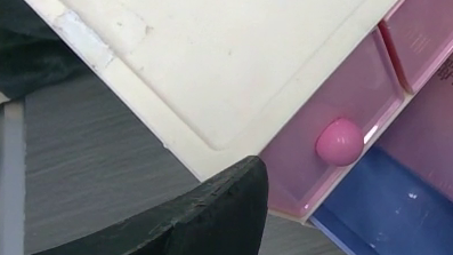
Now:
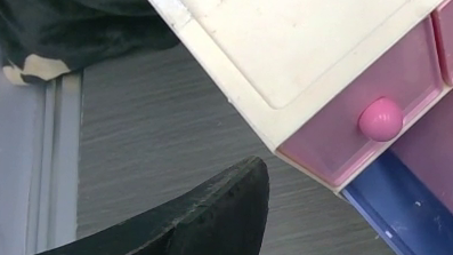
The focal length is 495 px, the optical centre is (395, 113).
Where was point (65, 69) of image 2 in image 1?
[4, 98]
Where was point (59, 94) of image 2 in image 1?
[2, 123]
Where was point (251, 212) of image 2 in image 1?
on the gripper
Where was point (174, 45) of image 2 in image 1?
hidden
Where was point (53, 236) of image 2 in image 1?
out of view
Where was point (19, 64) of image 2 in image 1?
out of view
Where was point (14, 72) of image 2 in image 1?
out of view
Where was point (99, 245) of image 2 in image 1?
on the gripper
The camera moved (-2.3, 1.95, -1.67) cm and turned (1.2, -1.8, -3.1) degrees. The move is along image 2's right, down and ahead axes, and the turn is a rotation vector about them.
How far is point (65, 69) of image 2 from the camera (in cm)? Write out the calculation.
Match in image 1: (4, 98)
Lens distortion: too large to triangulate
Depth by eye ≈ 48.7 cm
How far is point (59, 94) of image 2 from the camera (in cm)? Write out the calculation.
Match in image 1: (2, 123)
Lens distortion: too large to triangulate
Depth by eye ≈ 51.0 cm
